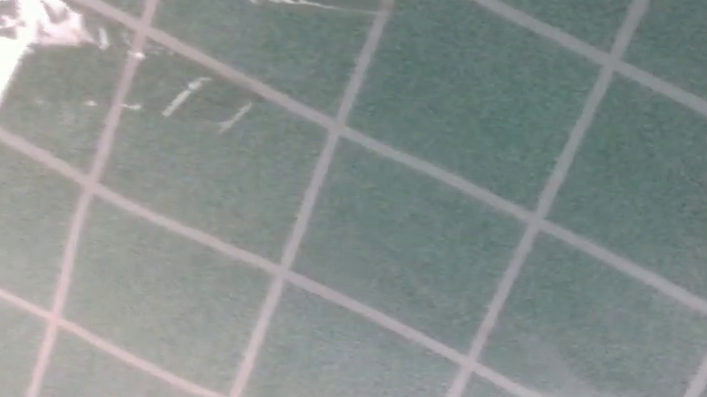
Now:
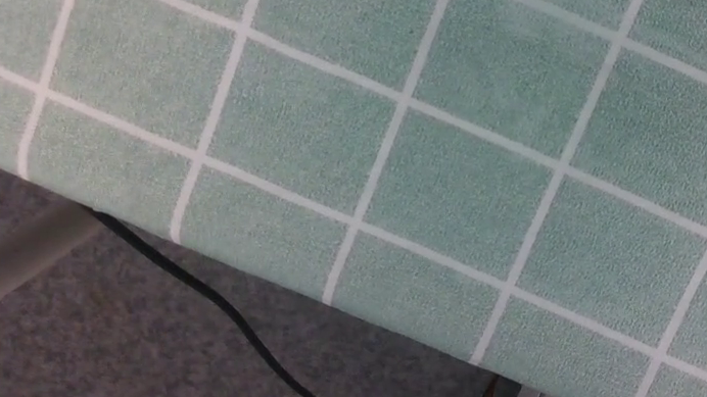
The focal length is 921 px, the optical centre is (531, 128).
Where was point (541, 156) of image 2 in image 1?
out of view
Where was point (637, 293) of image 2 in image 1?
out of view
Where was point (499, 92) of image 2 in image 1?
out of view
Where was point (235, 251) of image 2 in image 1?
out of view
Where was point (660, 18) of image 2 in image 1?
out of view
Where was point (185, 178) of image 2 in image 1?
out of view
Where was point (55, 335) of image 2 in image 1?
hidden
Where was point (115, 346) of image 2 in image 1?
out of view
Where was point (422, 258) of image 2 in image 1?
out of view
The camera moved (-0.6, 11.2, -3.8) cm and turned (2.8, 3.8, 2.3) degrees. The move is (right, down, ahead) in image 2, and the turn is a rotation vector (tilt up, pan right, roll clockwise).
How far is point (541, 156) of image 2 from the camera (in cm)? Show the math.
In image 1: out of view, so can't triangulate
Depth ≈ 26.1 cm
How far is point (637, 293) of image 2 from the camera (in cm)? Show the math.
In image 1: out of view, so can't triangulate
Depth ≈ 26.7 cm
